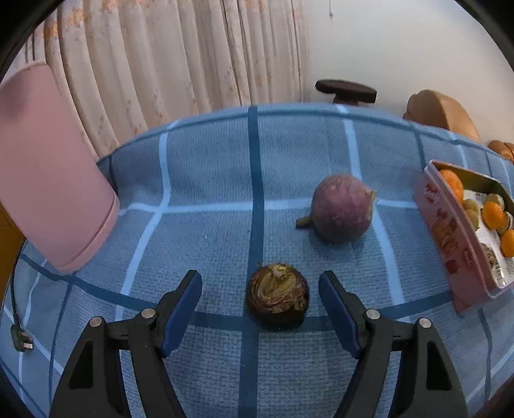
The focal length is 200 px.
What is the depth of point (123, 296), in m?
0.126
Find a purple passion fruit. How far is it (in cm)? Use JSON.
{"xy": [341, 207], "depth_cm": 11.7}
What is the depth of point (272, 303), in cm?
10.3
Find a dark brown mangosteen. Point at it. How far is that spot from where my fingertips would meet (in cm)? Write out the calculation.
Where the fingertips would meet: at (258, 273), depth ≈ 13.1 cm
Dark brown mangosteen: at (277, 296), depth ≈ 10.4 cm
Ahead = object depth - fingertip depth = 10.4 - 13.1 = -2.7 cm
Right of the fingertips ≈ 1.0 cm
Down from the fingertips ≈ 0.7 cm
Straight-line distance = √(ahead² + right² + down²) = √((-2.7)² + 1.0² + 0.7²) = 3.0 cm
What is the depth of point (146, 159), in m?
0.203
